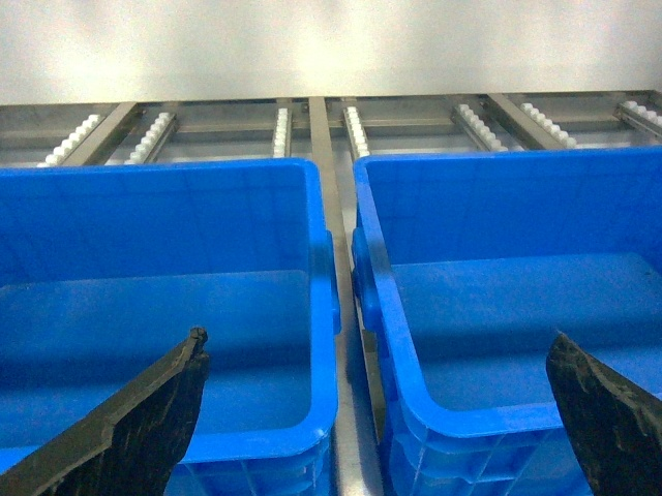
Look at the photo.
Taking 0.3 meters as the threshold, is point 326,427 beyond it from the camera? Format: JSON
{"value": false}
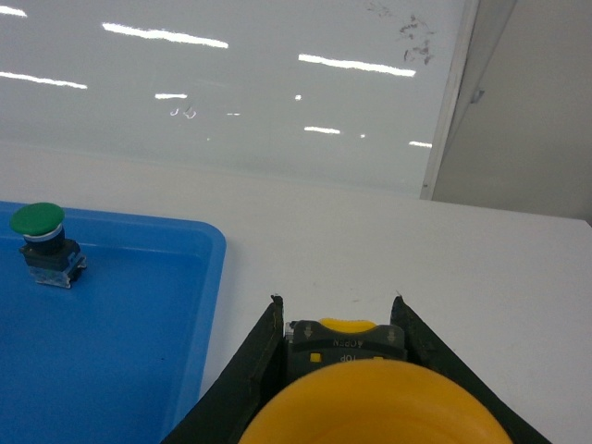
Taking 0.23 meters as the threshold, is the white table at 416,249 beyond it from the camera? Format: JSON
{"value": true}
